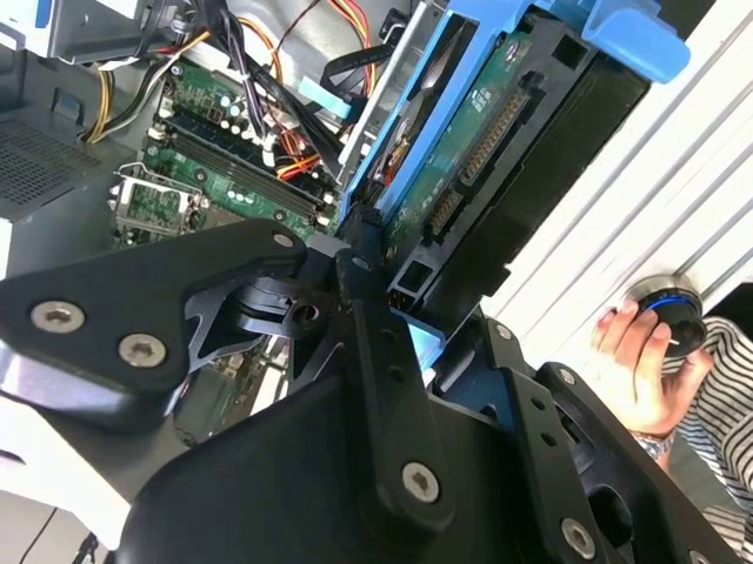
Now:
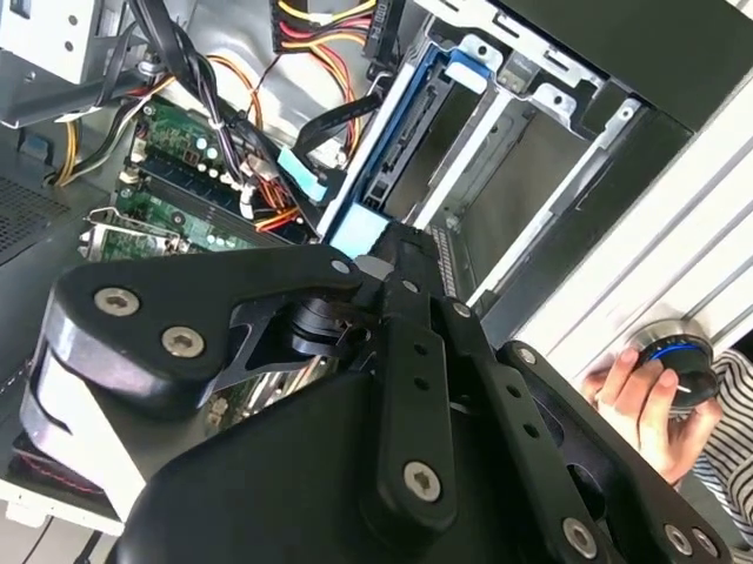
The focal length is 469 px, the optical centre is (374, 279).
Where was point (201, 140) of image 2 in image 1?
[225, 98]
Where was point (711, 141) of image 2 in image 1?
[698, 100]
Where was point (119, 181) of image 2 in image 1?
[147, 138]
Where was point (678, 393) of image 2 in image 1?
[670, 346]
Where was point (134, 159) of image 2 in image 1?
[163, 115]
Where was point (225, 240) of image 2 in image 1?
[244, 196]
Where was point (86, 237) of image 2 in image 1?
[115, 191]
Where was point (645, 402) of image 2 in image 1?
[640, 353]
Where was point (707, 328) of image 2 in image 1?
[696, 283]
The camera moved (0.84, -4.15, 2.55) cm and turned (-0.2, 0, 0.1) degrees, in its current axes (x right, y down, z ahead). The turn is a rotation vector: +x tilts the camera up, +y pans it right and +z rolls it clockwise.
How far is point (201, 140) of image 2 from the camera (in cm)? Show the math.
Same point in image 1: (225, 98)
Lens distortion: small
Corrected for the turn = (225, 98) rotated by (0.2, 0, -0.1) degrees = (224, 96)
Parallax in y = 96 - 140 = -44 px
Pixels from centre = 96 - 279 = -183 px
Depth = (focal length * move down - pixels from centre * move ahead) / parallax = (469 * (-4.15) - (-183) * 2.55) / (-44) = (-1946.35 - (-466.65)) / (-44) = -1479.7 / (-44) = 33.6 cm
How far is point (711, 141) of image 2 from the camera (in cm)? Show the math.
Same point in image 1: (698, 100)
Lens distortion: small
Corrected for the turn = (698, 100) rotated by (0.2, 0, -0.1) degrees = (698, 98)
Parallax in y = 98 - 141 = -43 px
Pixels from centre = 98 - 279 = -181 px
Depth = (focal length * move down - pixels from centre * move ahead) / parallax = (469 * (-4.15) - (-181) * 2.55) / (-43) = (-1946.35 - (-461.55)) / (-43) = -1484.8 / (-43) = 34.5 cm
